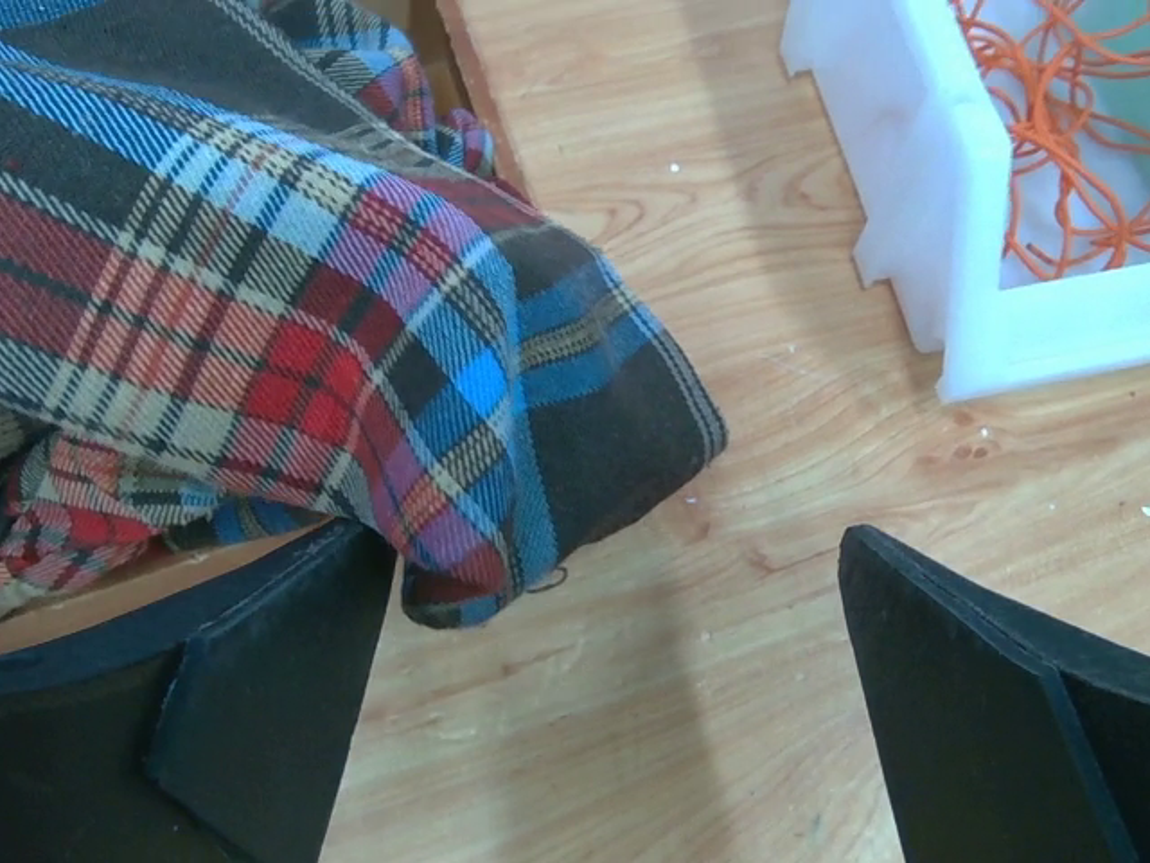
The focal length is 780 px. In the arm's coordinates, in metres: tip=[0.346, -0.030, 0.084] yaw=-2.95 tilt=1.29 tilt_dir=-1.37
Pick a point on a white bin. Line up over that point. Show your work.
White bin: pixel (1023, 333)
Spot straight below the gripper: (618, 542)
Gap right in the image ≈ 0.104 m
Gap up in the image ≈ 0.065 m
Image right, in the arm's axes = (cos(yaw), sin(yaw)) = (cos(-2.95), sin(-2.95)) = (-0.982, -0.190)
Image up, in the arm's axes = (-sin(yaw), cos(yaw)) = (0.190, -0.982)
Move = gap right × image right + gap up × image up = 0.104 × (-0.982, -0.190) + 0.065 × (0.190, -0.982) = (-0.090, -0.084) m
New position = tip + move = (0.346, -0.030) + (-0.090, -0.084) = (0.256, -0.114) m
Length of the move = √((-0.090)² + (-0.084)²) = 0.123 m
Lined up before moving (within 0.02 m)? 0.123 ≥ 0.02, so no
